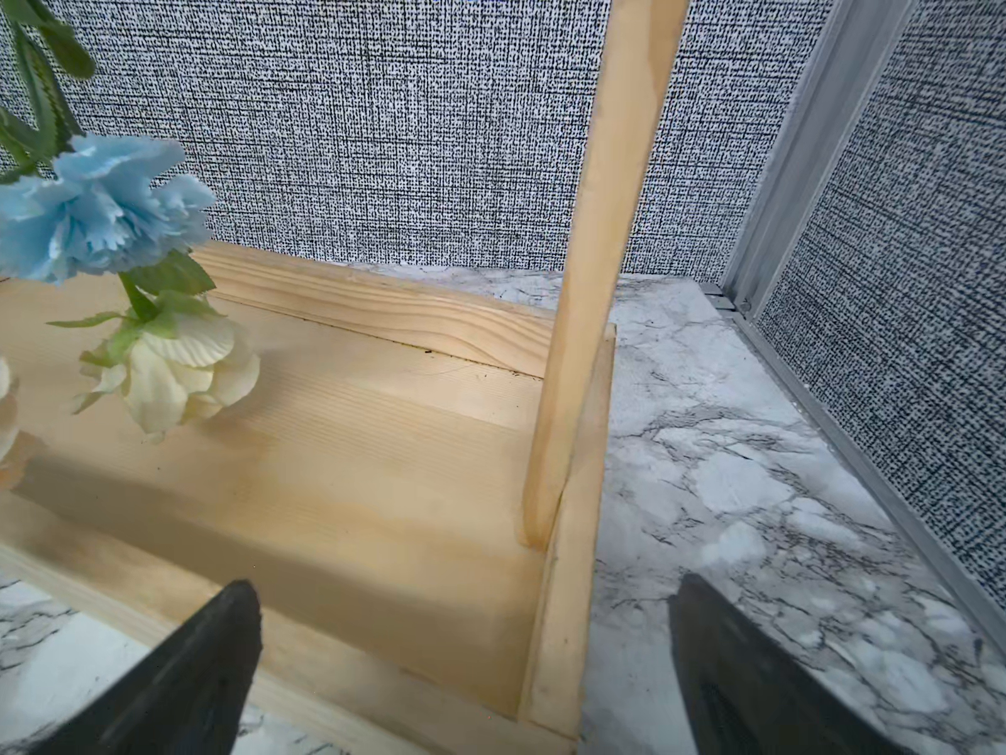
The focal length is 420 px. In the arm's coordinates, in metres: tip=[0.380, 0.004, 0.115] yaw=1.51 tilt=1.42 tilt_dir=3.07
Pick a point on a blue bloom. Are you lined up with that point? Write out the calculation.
Blue bloom: at (39, 229)
Going straight down, the gripper lands at: (463, 709)
Error right in the picture ≈ -0.145 m
Error up in the picture ≈ 0.091 m
Picture right, in the arm's axes = (cos(yaw), sin(yaw)) = (cos(1.51), sin(1.51)) = (0.061, 0.998)
Picture up, in the arm's axes = (-sin(yaw), cos(yaw)) = (-0.998, 0.061)
Move = error right · picture right + error up · picture up = -0.145 · (0.061, 0.998) + 0.091 · (-0.998, 0.061) = (-0.100, -0.139) m
Goal = tip + move = (0.380, 0.004) + (-0.100, -0.139) = (0.280, -0.135) m
Distance to move = √((-0.100)² + (-0.139)²) = 0.171 m
Lined up (within 0.02 m)? 0.171 ≥ 0.02, so no
